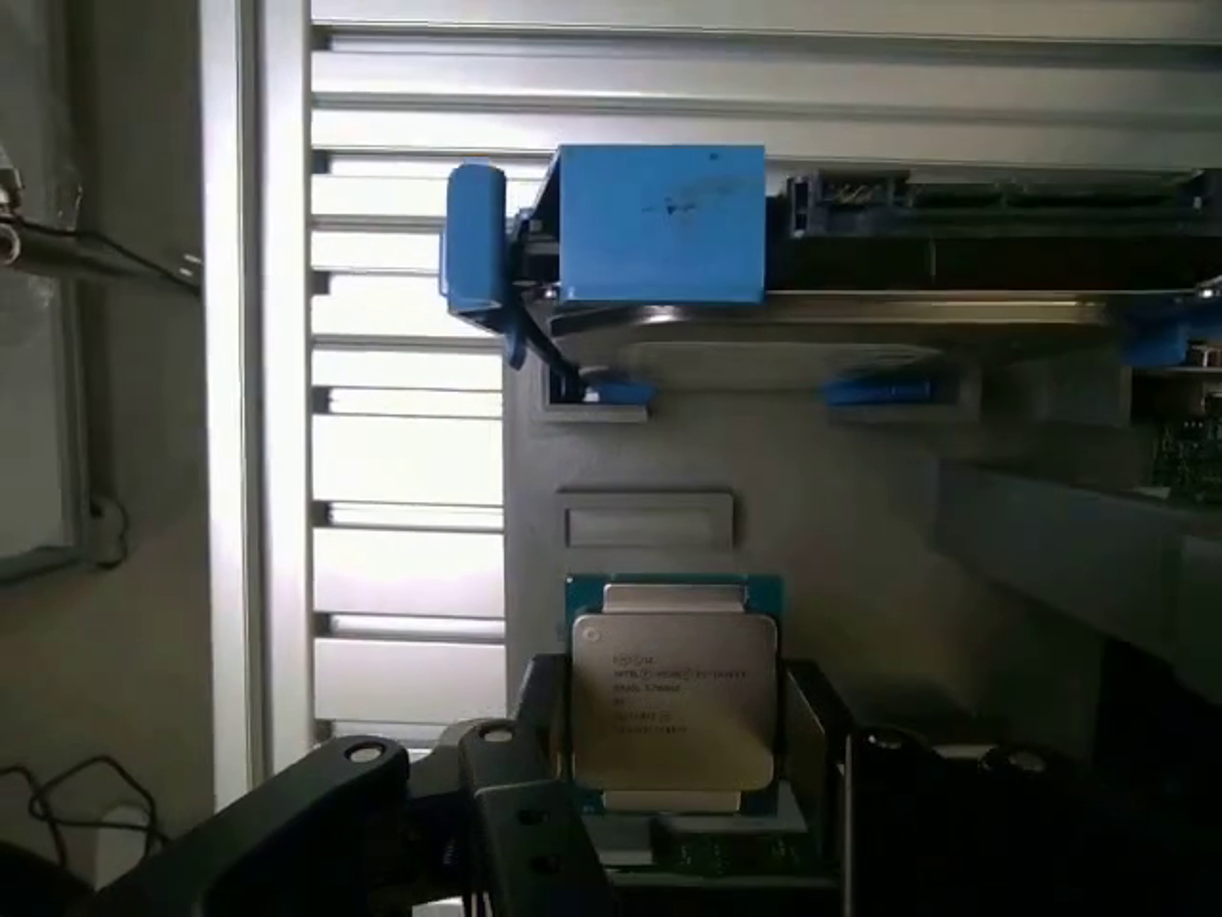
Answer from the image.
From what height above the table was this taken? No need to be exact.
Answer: About 25 cm
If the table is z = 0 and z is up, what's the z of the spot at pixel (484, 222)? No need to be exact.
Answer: About 16 cm
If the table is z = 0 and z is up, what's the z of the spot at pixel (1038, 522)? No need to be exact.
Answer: About 7 cm
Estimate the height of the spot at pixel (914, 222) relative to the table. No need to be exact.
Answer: About 15 cm
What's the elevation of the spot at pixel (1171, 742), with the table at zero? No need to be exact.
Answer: About 4 cm
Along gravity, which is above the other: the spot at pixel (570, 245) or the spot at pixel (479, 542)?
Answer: The spot at pixel (570, 245)
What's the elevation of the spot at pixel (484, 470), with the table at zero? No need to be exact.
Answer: About 0 cm
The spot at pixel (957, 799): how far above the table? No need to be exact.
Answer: About 16 cm
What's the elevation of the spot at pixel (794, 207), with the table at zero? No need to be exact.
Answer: About 15 cm
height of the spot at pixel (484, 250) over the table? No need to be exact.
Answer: About 16 cm
